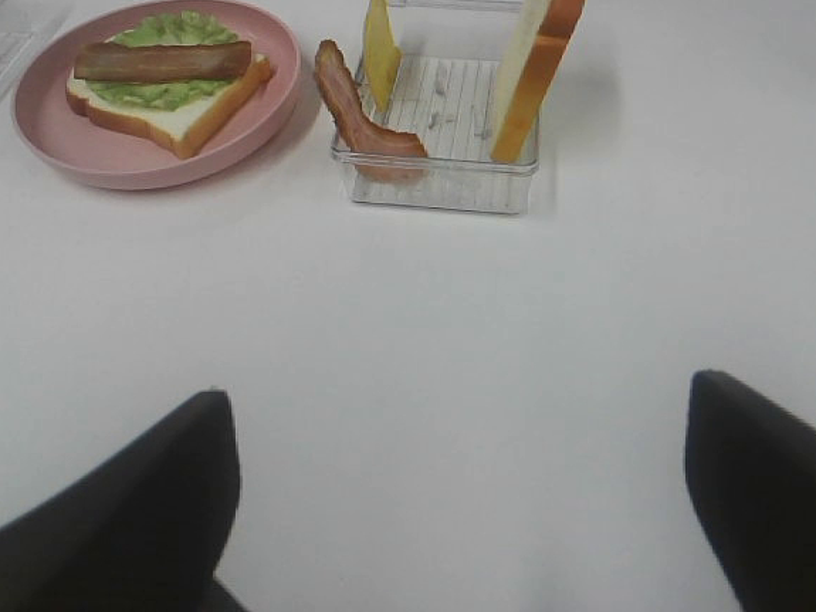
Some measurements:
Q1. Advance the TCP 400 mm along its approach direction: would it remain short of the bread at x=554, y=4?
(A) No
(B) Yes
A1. A

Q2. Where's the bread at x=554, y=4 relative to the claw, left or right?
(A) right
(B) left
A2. A

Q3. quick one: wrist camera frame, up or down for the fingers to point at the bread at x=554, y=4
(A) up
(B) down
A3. A

